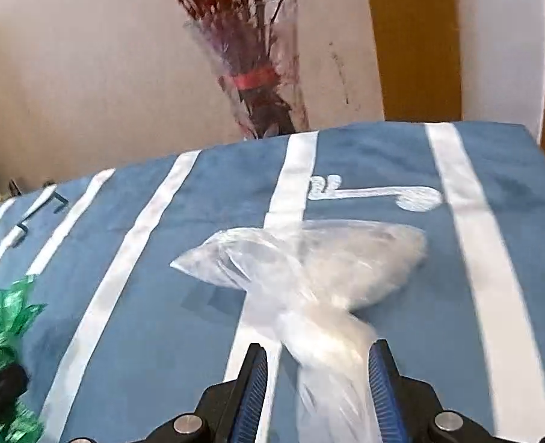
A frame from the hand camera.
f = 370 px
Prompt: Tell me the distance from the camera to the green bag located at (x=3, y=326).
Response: The depth is 18.9 centimeters.

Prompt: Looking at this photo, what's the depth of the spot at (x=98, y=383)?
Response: 19.7 centimeters from the camera.

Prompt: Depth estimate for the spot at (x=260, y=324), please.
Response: It's roughly 20.2 centimeters from the lens.

